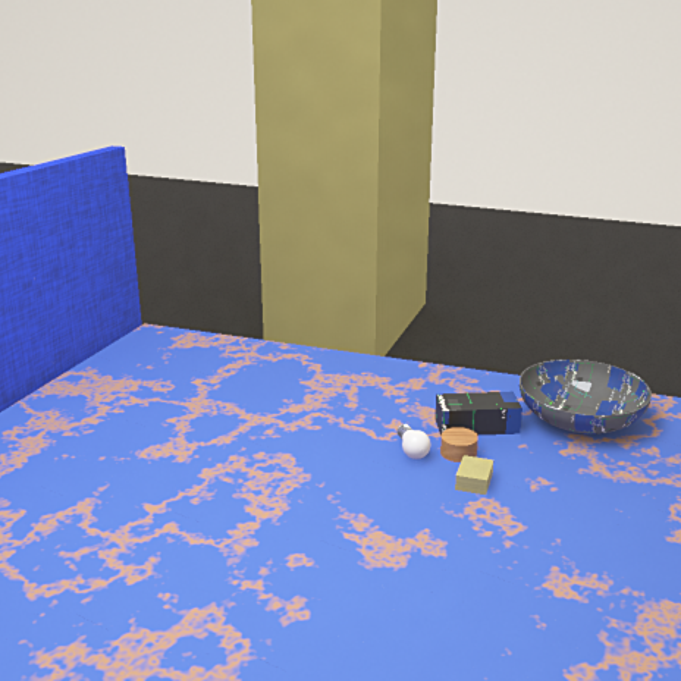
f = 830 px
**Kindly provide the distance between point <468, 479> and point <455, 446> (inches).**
~2.4 inches

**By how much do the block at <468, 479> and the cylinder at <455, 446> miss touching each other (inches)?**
~0.6 inches

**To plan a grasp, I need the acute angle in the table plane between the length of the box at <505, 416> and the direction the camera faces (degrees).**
~87°

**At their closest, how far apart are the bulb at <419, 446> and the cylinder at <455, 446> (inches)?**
~0.5 inches

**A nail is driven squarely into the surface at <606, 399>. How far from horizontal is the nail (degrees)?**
~59°

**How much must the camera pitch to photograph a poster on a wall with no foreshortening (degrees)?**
~22°

